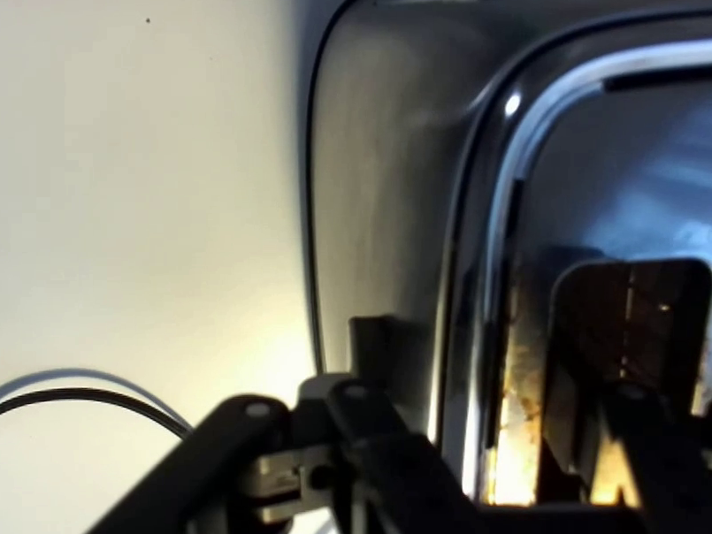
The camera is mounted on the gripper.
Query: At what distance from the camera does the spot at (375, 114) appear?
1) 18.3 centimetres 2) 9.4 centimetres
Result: 1) 18.3 centimetres
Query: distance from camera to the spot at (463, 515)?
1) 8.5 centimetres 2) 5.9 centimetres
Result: 1) 8.5 centimetres
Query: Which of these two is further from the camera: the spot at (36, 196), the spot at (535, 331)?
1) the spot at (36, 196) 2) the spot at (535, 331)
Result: 1) the spot at (36, 196)
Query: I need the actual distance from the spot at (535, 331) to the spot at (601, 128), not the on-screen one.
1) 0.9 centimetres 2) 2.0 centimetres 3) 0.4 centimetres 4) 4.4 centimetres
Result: 4) 4.4 centimetres
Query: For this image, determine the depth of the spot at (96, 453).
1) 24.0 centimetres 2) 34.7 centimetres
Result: 2) 34.7 centimetres
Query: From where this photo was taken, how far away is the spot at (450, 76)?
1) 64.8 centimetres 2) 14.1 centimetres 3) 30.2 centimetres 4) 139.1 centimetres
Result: 2) 14.1 centimetres
